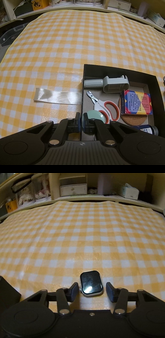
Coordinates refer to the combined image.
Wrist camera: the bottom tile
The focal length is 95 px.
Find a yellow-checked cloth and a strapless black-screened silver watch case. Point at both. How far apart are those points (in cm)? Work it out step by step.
Yellow-checked cloth: pixel (90, 239), depth ≈ 23.8 cm
Strapless black-screened silver watch case: pixel (91, 283), depth ≈ 15.8 cm
Difference across the image ≈ 9.4 cm
Depth difference = 23.8 - 15.8 = 8.0 cm
Distance = sqrt(difference across the image^2 + depth difference^2) = sqrt(9.4^2 + 8.0^2) = 12.3 cm
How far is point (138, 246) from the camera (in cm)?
22.0
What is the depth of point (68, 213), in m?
0.331
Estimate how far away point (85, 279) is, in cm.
16.2
